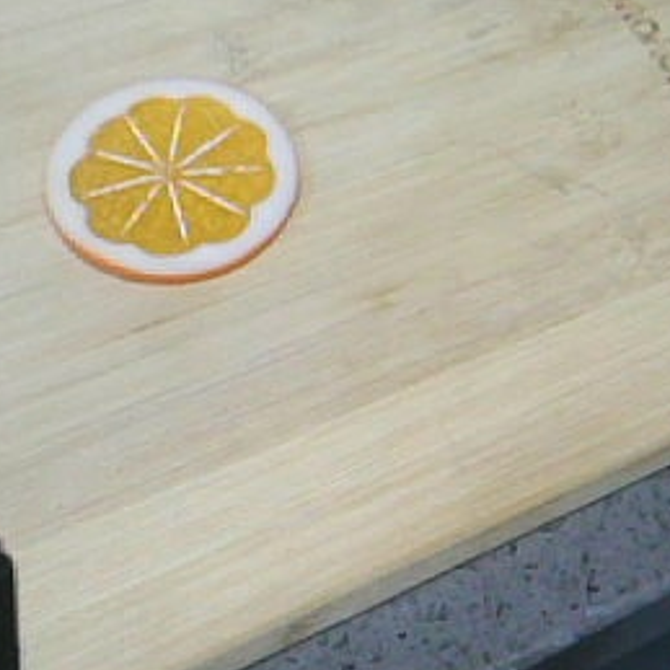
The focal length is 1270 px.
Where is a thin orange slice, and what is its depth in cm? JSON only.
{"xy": [172, 174], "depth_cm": 29.5}
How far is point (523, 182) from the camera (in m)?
0.308
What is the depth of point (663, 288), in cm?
29.4
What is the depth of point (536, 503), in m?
0.264
